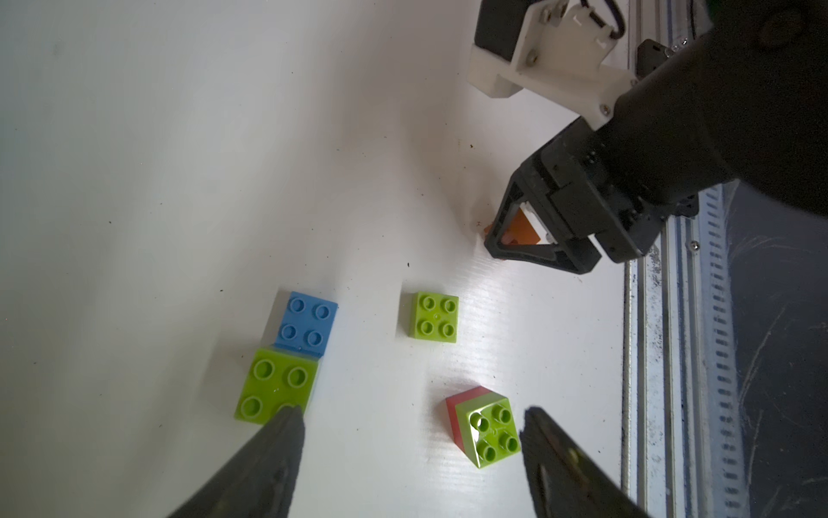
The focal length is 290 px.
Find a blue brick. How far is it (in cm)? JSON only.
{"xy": [306, 324], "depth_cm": 18.7}
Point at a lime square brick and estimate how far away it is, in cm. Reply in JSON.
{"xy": [435, 308], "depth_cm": 21.0}
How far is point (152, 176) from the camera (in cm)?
19.9
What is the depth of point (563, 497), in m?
0.071
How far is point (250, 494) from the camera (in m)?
0.067
